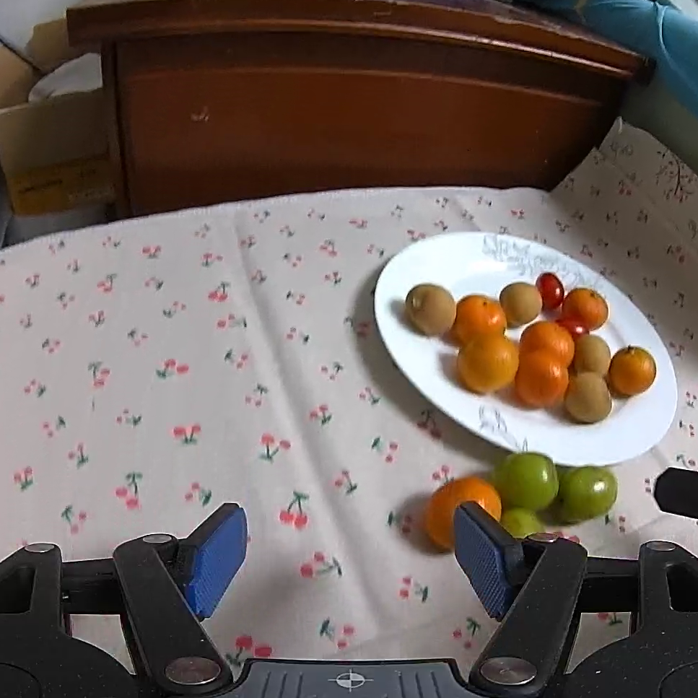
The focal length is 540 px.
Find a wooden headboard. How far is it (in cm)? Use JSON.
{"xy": [369, 82], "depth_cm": 37.1}
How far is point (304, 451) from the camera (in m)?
0.256
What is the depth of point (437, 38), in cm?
33.8
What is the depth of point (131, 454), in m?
0.241
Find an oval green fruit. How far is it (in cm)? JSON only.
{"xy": [589, 489], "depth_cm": 23.0}
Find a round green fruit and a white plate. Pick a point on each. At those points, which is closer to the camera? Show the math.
Round green fruit: pixel (525, 479), depth ~ 22.8 cm
White plate: pixel (465, 264), depth ~ 36.3 cm
Compare the depths: 22.8 < 36.3
Closer to the camera: round green fruit
